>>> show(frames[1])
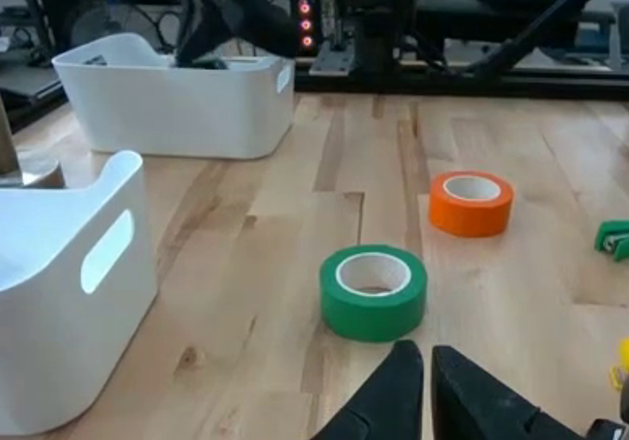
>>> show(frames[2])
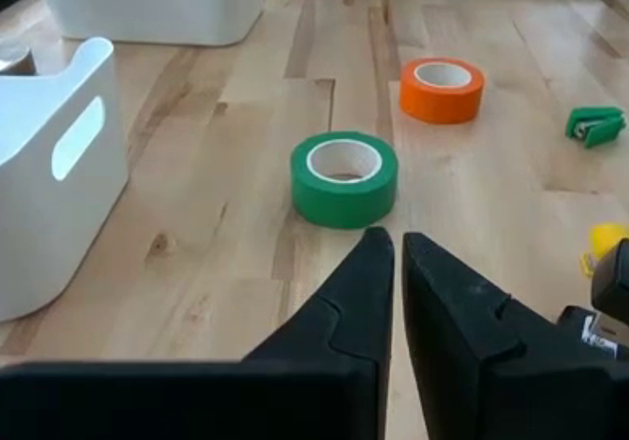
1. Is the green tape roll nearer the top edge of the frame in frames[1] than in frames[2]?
no
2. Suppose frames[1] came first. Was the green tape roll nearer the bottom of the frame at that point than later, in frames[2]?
yes
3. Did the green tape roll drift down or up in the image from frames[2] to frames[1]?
down
